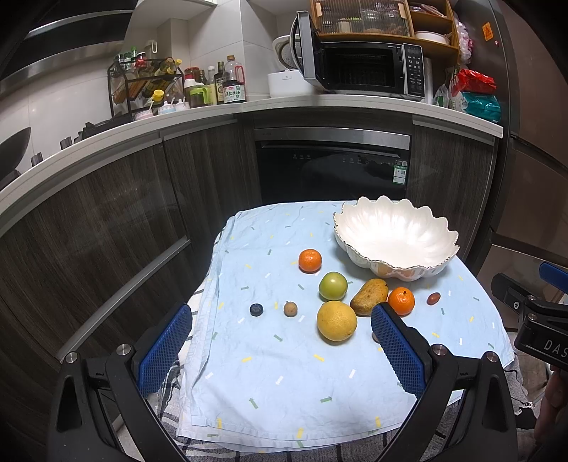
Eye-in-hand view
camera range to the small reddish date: 305 mm.
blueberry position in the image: <256, 309>
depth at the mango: 313 mm.
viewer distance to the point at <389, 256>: 422 mm.
